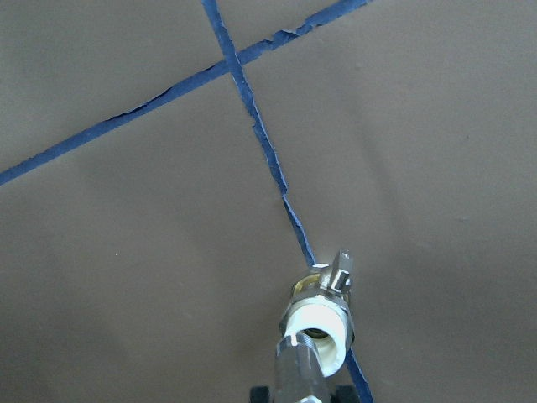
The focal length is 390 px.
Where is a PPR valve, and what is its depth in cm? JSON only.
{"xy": [317, 312], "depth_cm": 20.3}
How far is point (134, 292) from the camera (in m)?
0.330
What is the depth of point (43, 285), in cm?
35.0
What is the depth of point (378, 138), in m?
0.272
